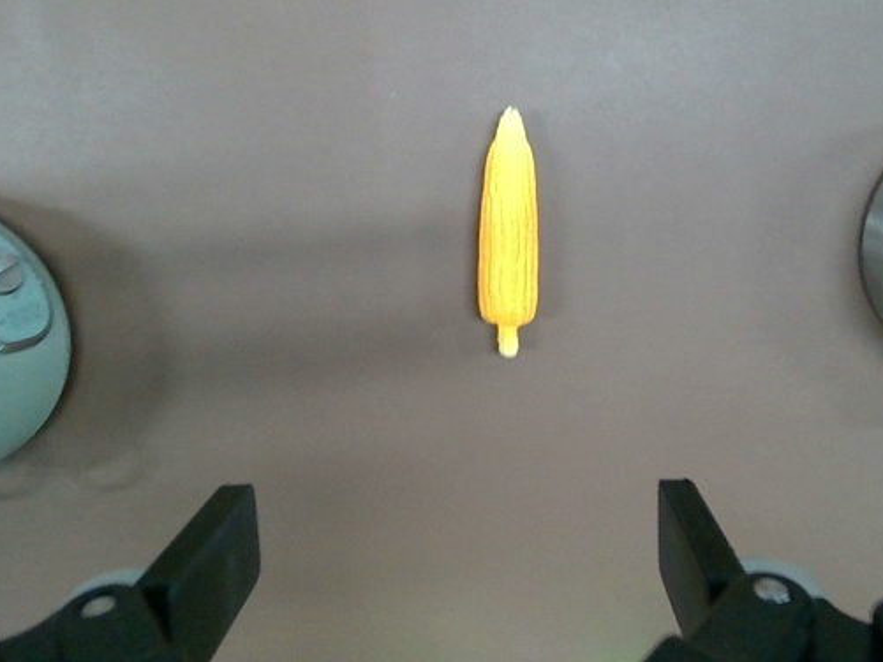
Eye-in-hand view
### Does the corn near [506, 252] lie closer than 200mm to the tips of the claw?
no

